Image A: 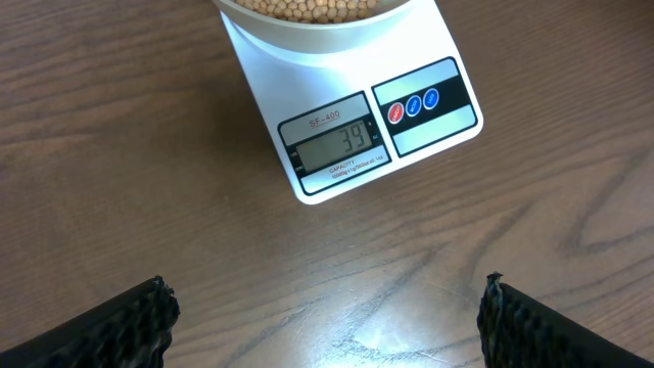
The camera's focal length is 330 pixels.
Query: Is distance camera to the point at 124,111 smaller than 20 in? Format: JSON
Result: {"result": true}
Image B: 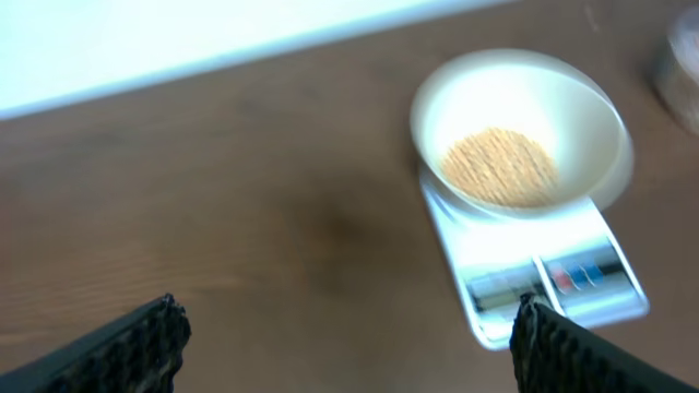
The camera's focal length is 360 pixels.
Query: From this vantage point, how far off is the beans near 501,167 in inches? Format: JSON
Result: {"result_in": 13.4}
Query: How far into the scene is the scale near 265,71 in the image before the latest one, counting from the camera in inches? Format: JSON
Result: {"result_in": 9.2}
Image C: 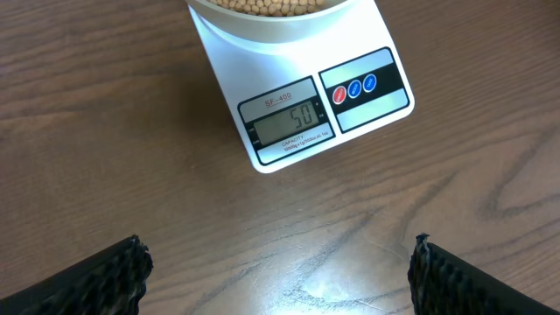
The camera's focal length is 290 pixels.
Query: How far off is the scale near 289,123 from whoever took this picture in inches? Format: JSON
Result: {"result_in": 9.2}
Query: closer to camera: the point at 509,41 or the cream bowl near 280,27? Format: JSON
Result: {"result": "cream bowl near 280,27"}
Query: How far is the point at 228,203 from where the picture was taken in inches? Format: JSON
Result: {"result_in": 9.5}
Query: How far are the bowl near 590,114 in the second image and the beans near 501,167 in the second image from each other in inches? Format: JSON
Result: {"result_in": 3.3}
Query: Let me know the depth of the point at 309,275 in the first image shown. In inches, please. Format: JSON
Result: {"result_in": 9.5}
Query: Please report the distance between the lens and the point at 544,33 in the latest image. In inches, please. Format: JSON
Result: {"result_in": 10.8}
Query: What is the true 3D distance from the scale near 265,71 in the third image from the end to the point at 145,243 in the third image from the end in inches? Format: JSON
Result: {"result_in": 5.9}
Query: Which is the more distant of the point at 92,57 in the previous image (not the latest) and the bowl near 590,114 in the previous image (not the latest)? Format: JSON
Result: {"result": "point at 92,57 in the previous image (not the latest)"}
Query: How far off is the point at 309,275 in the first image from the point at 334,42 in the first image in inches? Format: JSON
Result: {"result_in": 6.2}
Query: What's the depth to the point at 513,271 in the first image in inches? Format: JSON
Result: {"result_in": 9.9}
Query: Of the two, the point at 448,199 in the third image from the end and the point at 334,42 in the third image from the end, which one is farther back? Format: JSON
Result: {"result": "point at 448,199 in the third image from the end"}
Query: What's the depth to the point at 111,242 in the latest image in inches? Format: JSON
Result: {"result_in": 9.2}
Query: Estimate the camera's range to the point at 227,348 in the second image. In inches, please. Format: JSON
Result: {"result_in": 13.2}
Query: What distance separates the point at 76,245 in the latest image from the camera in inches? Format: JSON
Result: {"result_in": 9.1}
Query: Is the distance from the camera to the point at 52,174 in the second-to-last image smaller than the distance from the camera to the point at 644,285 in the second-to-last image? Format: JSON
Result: {"result": false}
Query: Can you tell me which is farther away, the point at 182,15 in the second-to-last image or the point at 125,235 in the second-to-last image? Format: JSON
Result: {"result": "point at 182,15 in the second-to-last image"}
